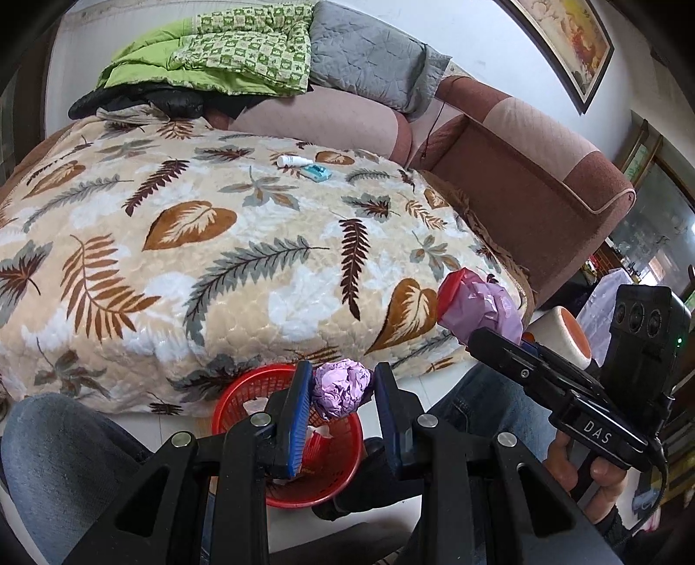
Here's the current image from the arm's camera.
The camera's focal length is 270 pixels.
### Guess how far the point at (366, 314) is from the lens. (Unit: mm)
~386 millimetres

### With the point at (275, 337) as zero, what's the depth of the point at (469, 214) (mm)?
~487 millimetres

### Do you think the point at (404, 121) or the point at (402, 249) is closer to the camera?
The point at (402, 249)

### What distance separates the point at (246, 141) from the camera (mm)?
~613 millimetres

